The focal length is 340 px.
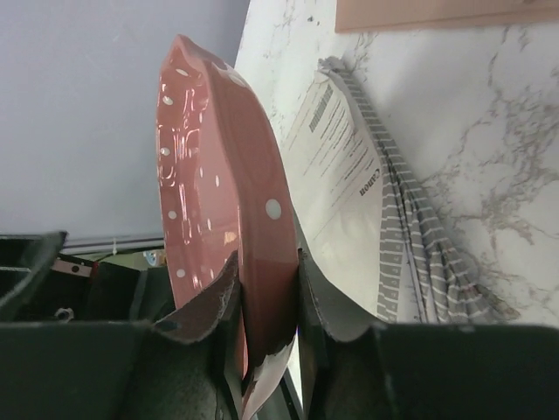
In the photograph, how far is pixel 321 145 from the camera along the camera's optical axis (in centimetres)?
31.4

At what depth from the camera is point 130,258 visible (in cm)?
88.2

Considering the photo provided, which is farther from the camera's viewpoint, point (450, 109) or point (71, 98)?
point (71, 98)

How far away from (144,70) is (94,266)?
0.38 m

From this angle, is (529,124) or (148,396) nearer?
(148,396)

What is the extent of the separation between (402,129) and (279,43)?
22.7 centimetres

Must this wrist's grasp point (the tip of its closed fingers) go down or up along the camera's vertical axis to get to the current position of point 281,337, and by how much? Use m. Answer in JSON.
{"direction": "down", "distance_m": 0.022}

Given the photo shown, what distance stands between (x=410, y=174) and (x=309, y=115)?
0.423ft

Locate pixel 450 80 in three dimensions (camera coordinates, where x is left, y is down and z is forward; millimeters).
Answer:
(-107, -81, 210)

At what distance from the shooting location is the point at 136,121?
61.6 cm

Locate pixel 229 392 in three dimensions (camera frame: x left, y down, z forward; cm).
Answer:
(1.2, 4.6, 8.6)

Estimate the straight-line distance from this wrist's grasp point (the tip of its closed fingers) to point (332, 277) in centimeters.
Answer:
17.9

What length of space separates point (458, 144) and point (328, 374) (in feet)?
0.62

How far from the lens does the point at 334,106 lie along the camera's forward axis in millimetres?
290

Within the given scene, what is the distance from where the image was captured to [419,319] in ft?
0.68

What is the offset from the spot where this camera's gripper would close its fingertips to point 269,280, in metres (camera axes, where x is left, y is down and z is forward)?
(0.001, 0.002, -0.037)

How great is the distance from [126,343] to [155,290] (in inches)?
10.84

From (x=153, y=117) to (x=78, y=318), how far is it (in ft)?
1.41

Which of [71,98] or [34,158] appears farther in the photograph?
[34,158]

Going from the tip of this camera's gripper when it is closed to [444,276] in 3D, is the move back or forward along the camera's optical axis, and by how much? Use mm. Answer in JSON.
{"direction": "forward", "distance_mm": 54}

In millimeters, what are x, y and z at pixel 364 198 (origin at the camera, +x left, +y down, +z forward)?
(-67, -10, 266)

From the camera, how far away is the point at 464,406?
1.17 inches

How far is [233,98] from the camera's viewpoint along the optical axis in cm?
12.4

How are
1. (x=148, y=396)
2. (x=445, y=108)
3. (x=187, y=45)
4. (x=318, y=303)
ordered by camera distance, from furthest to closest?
(x=445, y=108), (x=187, y=45), (x=318, y=303), (x=148, y=396)

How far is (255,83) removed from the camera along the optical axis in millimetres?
471

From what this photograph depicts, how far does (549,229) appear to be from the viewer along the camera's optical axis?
0.17 meters

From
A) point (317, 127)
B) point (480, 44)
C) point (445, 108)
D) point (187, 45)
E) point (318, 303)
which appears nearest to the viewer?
point (318, 303)
